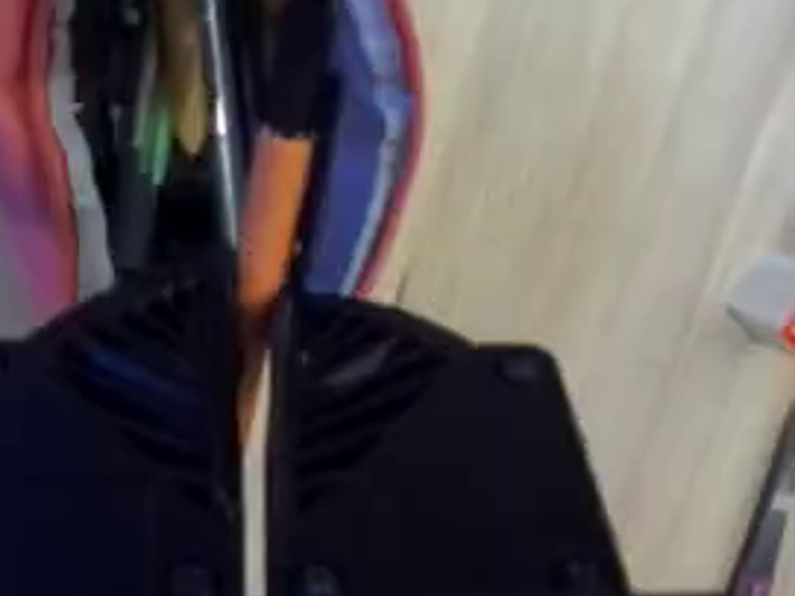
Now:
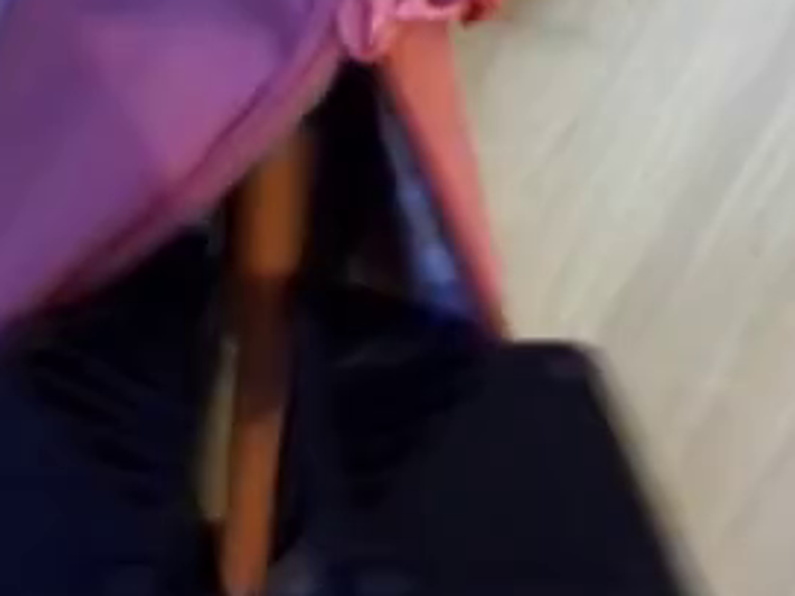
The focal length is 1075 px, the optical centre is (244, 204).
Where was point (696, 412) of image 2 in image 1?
[600, 54]
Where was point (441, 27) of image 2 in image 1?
out of view
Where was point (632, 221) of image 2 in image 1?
out of view
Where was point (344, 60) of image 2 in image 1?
out of view
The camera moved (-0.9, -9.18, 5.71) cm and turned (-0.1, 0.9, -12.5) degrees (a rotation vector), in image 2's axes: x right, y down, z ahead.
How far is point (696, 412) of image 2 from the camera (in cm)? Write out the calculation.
In image 1: (600, 54)
Lens distortion: small
With the camera's turn undone = (600, 54) rotated by (0.1, -0.9, 12.5) degrees = (606, 131)
Shift in y = 131 - 412 = -281 px
Pixels from centre = 131 - 204 = -73 px
Depth = (focal length * move down - pixels from centre * move ahead) / shift = (1075 * (-9.18) - (-73) * 5.71) / (-281) = (-9868.5 - (-416.83)) / (-281) = -9451.67 / (-281) = 33.6 cm
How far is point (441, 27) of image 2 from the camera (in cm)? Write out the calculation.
In image 1: out of view, so can't triangulate
Depth ~ 17.6 cm
